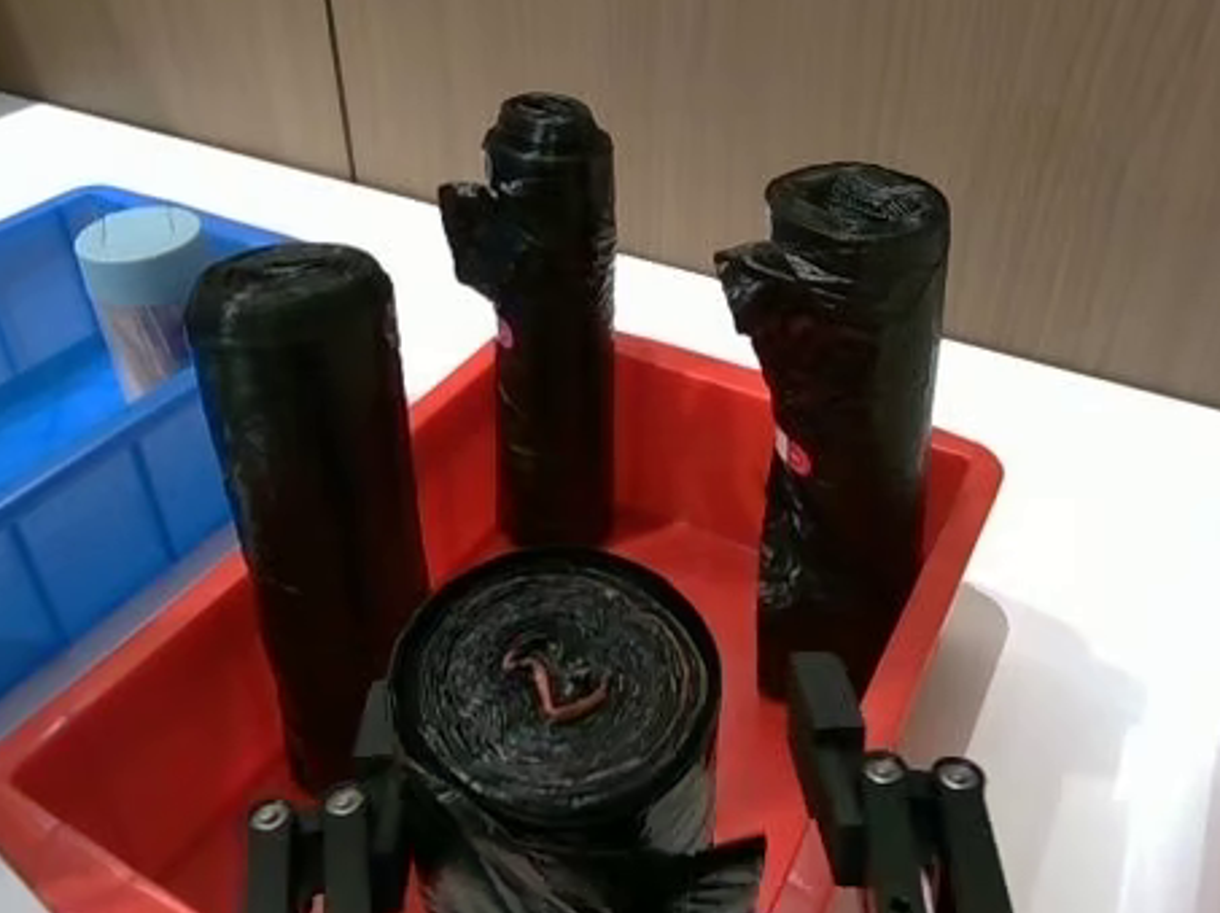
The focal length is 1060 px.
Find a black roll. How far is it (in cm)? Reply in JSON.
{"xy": [292, 321], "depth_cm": 22.1}
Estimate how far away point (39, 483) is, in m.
0.321
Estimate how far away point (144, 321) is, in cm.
42.2
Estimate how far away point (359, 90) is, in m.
0.633
